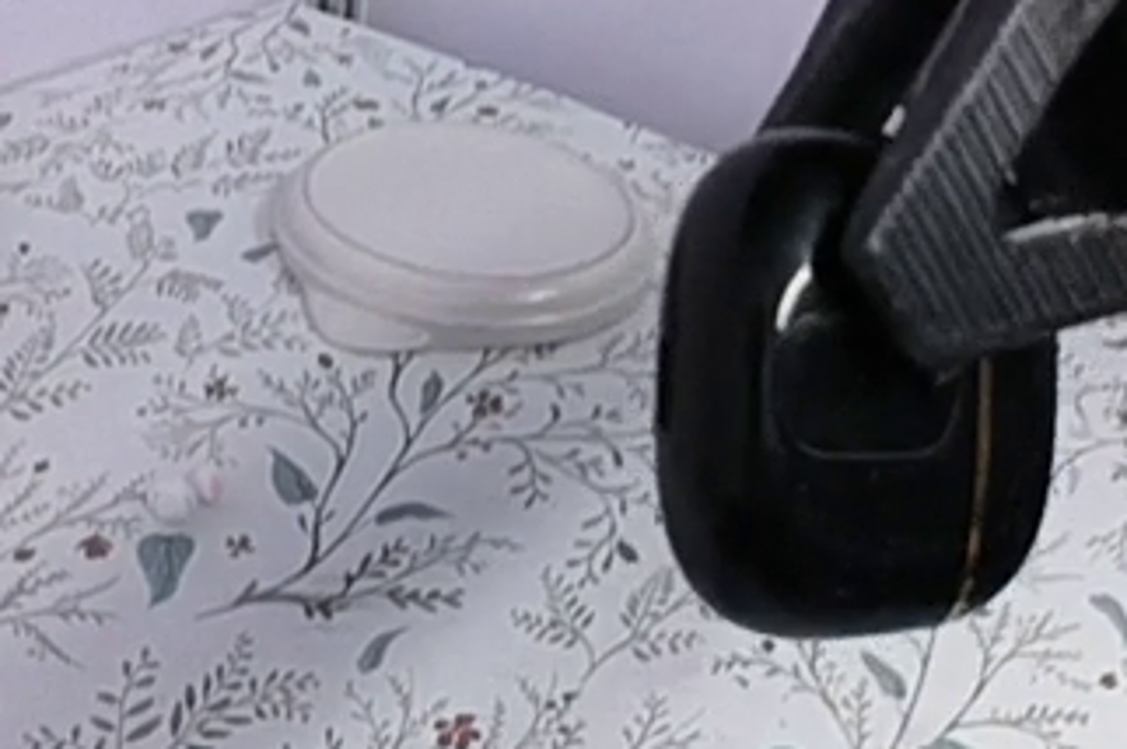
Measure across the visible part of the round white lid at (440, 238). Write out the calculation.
Actual size ≈ 17.3 cm
Opposite edges: (274, 238), (649, 238)
Apparent size = 649 - 274 = 375 px
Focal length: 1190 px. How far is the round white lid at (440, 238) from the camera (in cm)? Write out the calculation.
Depth = focal length * actual size / apparent size = 1190 * 17.3 / 375 = 54.9 cm
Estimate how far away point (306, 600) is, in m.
0.36
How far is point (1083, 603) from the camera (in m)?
0.44
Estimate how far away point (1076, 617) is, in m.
0.43
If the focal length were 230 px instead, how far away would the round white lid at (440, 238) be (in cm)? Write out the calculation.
Depth = focal length * actual size / apparent size = 230 * 17.3 / 375 = 10.6 cm
